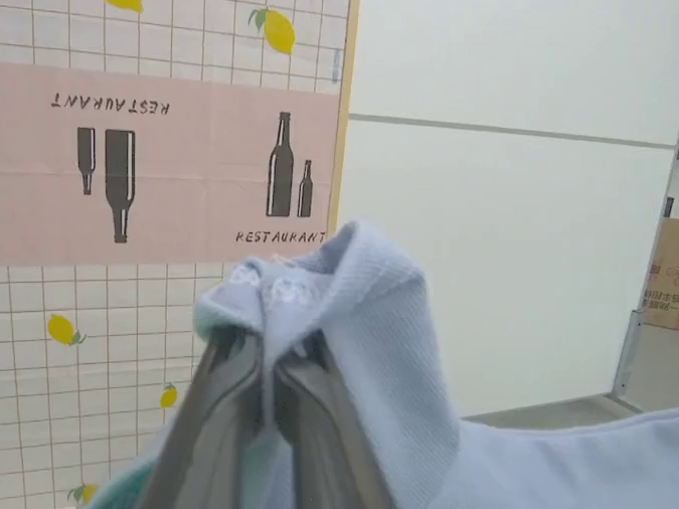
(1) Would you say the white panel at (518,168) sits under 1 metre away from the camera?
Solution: no
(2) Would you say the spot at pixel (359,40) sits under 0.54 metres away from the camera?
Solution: no
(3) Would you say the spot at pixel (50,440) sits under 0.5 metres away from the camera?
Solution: no
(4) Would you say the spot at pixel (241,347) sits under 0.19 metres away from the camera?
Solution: yes
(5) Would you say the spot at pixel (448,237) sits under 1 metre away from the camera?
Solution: no
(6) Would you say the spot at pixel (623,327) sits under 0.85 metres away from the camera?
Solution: no
